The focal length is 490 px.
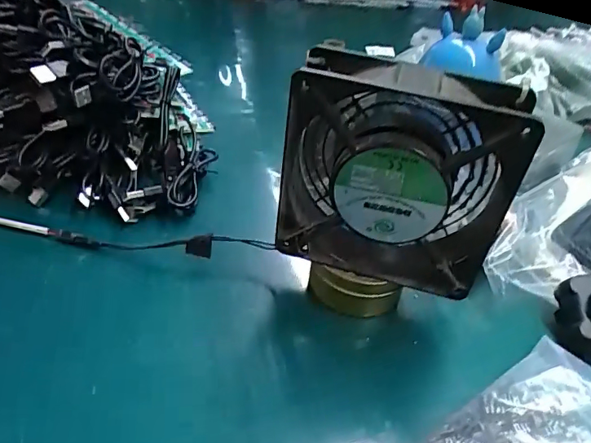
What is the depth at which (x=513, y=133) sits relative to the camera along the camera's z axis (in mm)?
227

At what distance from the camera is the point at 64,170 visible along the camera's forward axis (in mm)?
380

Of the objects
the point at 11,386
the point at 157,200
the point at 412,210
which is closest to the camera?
the point at 412,210

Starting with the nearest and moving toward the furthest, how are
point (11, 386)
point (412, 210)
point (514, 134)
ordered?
point (514, 134) < point (412, 210) < point (11, 386)

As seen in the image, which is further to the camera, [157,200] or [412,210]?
[157,200]

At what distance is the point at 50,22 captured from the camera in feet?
1.177

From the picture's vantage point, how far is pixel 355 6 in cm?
88.8

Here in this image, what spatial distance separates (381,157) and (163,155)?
21.7 cm

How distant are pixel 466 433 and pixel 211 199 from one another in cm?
26.4

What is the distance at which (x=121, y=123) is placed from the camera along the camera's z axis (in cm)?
37.4

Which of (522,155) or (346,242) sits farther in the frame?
(346,242)

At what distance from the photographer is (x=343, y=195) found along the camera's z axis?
0.271 metres

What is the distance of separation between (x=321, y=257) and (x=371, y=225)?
44 millimetres

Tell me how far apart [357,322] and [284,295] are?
5.4 centimetres

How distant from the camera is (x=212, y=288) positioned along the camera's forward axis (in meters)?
0.341

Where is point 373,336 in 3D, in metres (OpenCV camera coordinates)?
(0.055, 0.081, 0.347)

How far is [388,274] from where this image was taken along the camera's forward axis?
0.304 metres

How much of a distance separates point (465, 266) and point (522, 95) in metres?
0.098

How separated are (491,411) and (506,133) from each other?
0.459ft

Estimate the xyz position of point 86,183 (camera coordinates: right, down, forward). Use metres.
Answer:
(-0.158, -0.029, 0.370)

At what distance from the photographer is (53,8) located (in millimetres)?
352

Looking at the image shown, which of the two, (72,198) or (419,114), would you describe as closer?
(419,114)

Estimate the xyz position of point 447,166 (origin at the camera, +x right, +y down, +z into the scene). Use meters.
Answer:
(0.075, -0.027, 0.244)
